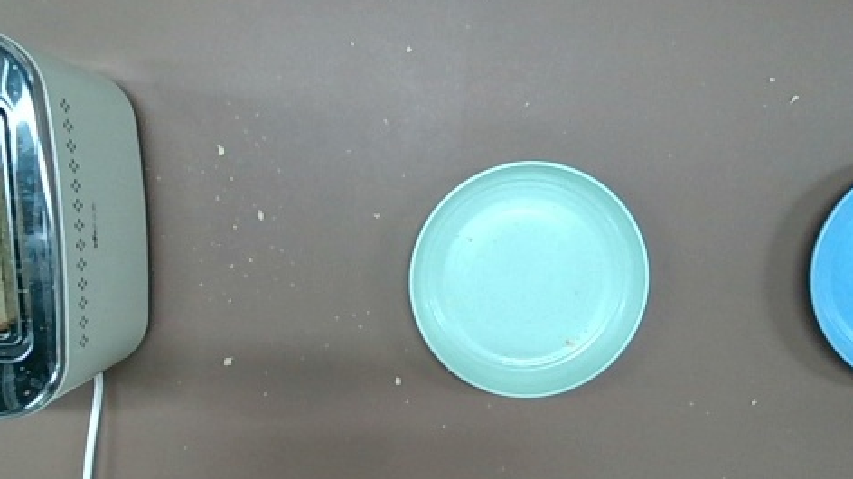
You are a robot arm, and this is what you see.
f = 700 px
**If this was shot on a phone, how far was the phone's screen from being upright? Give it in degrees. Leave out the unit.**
85

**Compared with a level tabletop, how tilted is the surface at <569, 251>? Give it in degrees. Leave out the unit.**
3

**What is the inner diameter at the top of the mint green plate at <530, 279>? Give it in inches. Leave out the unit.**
7.2

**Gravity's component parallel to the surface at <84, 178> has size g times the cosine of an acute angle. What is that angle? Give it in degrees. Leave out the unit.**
0

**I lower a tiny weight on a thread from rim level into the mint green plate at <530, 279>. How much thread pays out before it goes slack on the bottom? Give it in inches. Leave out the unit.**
0.5

